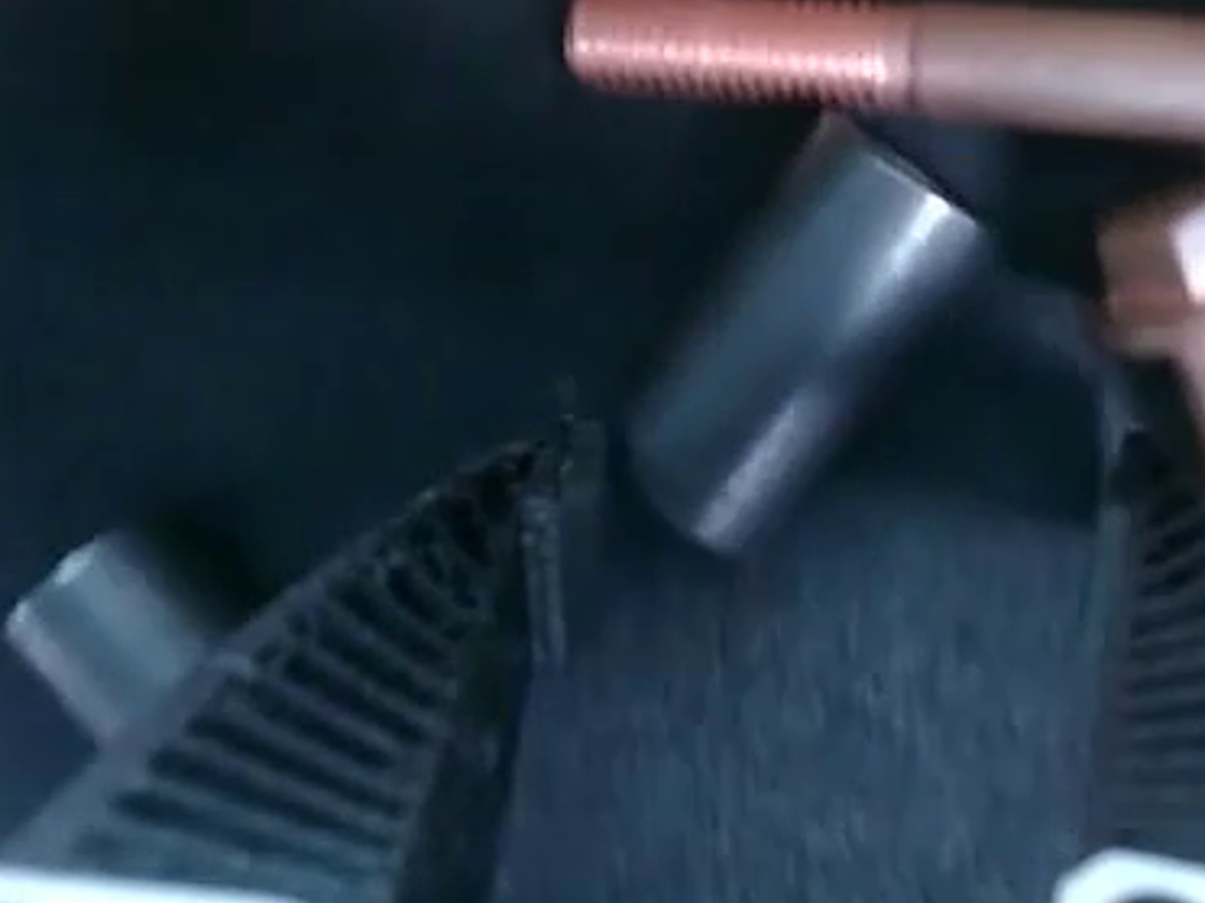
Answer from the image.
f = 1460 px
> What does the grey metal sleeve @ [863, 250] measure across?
1.5cm or so.
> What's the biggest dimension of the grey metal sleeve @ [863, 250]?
I'd put the grey metal sleeve @ [863, 250] at 3.7cm.
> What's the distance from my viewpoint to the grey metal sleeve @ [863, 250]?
Its depth is about 12.1cm.
